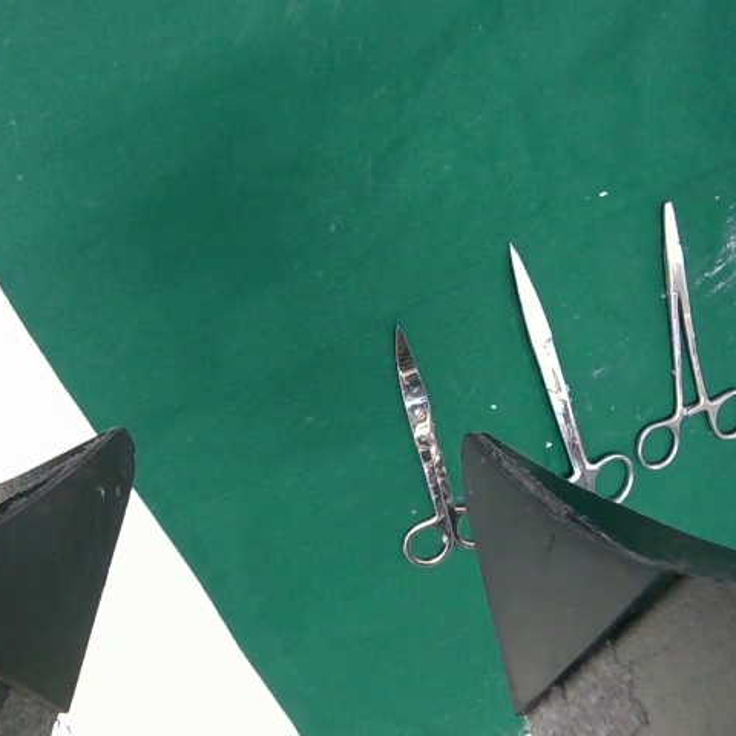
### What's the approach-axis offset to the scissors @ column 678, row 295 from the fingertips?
0.132 m or so.

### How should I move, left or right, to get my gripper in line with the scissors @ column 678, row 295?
Going by the photo, right.

